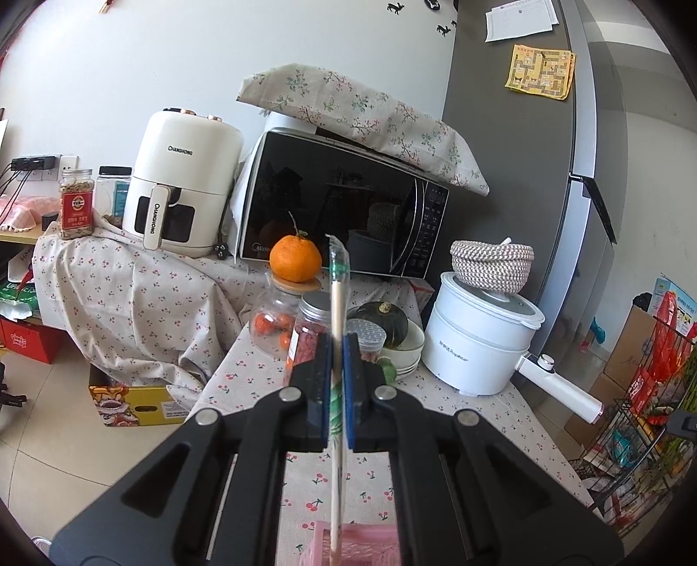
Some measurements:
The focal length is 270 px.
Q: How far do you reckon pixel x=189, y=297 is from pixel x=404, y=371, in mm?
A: It's about 406 mm.
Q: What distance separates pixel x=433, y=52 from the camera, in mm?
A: It's about 747 mm away.
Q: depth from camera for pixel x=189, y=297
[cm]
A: 44.8 cm from the camera.
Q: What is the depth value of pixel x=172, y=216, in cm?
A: Its depth is about 44.0 cm.
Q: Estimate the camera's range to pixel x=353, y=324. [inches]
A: Approximately 13.9 in.
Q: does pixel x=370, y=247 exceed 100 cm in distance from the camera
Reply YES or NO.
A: NO
